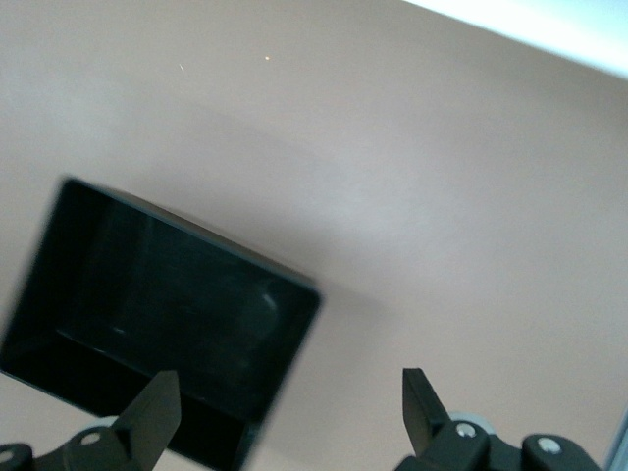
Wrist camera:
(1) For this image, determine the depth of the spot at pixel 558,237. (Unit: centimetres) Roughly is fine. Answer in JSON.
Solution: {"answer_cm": 50}
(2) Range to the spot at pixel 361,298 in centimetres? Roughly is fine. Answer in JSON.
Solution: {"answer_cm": 51}
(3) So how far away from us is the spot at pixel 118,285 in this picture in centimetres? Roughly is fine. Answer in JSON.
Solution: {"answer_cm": 53}
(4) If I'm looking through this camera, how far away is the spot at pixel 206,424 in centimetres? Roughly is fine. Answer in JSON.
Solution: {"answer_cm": 49}
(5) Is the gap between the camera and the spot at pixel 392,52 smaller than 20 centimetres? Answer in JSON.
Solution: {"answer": false}
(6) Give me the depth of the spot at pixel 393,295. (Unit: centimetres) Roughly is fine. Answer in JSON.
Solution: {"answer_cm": 51}
